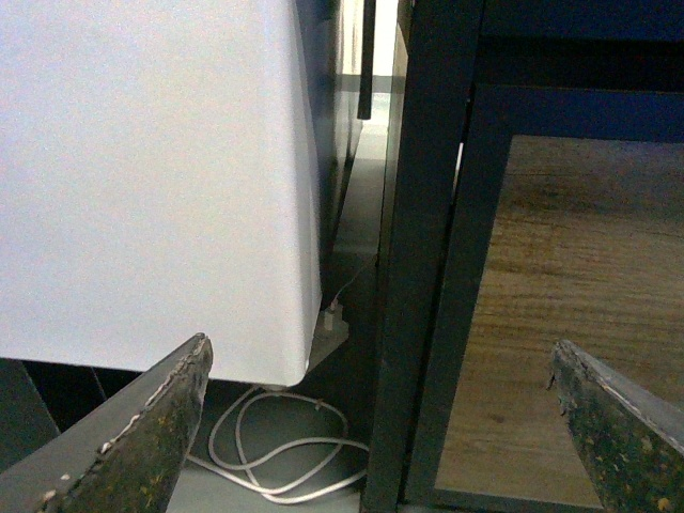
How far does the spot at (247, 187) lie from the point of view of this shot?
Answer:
Along the camera's viewing axis, the spot at (247, 187) is 27.9 centimetres out.
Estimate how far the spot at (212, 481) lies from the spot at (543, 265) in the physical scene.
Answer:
Straight-line distance, the spot at (543, 265) to the spot at (212, 481): 58.9 centimetres.
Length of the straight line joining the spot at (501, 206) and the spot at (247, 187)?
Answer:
A string stretched from the spot at (501, 206) to the spot at (247, 187) would measure 19.2 centimetres.
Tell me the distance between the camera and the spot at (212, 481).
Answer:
The z-distance from the camera to the spot at (212, 481) is 66.0 centimetres.
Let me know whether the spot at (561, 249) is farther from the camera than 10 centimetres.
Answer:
Yep
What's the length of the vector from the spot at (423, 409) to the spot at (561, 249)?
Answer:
Taking depth into account, the spot at (423, 409) and the spot at (561, 249) are 21.4 centimetres apart.
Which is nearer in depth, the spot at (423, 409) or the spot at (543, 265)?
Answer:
Of the spot at (423, 409) and the spot at (543, 265), the lower depth value goes to the spot at (543, 265).
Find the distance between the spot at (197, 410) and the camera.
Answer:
The estimated depth of the spot at (197, 410) from the camera is 9.6 centimetres.
